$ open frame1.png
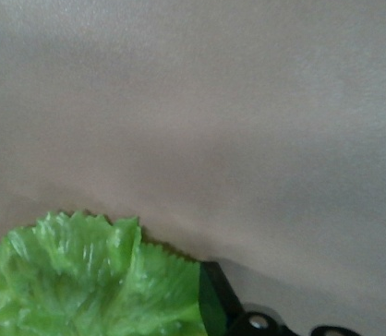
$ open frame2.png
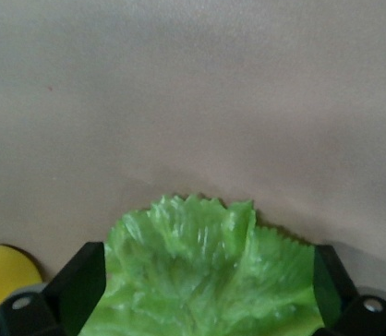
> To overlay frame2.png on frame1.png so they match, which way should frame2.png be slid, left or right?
Left
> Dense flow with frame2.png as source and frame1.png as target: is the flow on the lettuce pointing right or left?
Left
